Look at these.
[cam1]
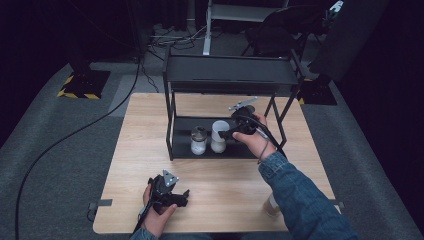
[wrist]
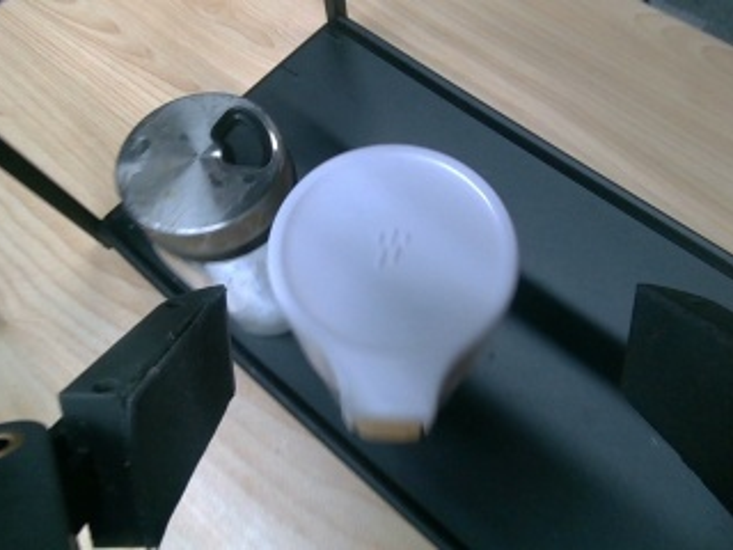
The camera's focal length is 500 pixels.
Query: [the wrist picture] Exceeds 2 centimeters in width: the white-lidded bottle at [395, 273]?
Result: yes
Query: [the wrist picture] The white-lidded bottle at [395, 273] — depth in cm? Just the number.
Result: 11.6
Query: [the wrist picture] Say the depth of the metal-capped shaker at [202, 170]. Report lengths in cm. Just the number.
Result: 15.5
